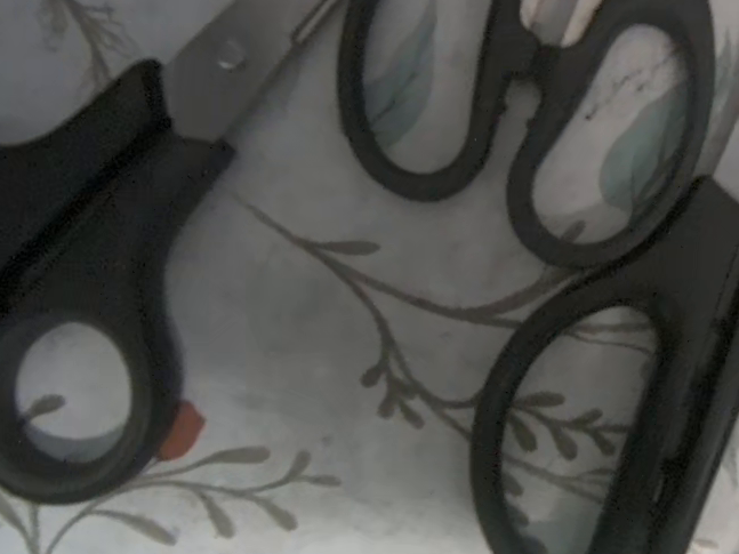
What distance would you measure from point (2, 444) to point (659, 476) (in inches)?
4.29

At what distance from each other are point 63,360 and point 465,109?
80mm

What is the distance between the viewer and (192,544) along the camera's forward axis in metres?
0.15

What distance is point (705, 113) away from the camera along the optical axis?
0.12 meters

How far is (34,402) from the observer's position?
156mm

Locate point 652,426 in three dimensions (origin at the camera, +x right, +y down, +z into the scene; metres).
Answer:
(0.046, 0.023, 0.118)

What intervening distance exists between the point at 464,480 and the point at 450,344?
0.076ft

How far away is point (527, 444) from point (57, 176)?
0.276 ft

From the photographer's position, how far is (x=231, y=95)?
135mm

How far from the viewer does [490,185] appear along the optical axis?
5.13 inches

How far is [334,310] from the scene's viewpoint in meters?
0.14

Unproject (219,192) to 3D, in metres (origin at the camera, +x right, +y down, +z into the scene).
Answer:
(-0.022, -0.013, 0.142)

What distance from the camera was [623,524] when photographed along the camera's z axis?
0.398ft

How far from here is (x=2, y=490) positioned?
0.495ft

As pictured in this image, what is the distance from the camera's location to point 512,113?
0.419 ft

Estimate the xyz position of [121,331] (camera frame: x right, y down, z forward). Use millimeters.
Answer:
(-37, 9, 141)

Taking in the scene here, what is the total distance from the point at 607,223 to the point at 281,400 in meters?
0.06

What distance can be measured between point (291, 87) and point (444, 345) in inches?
1.85
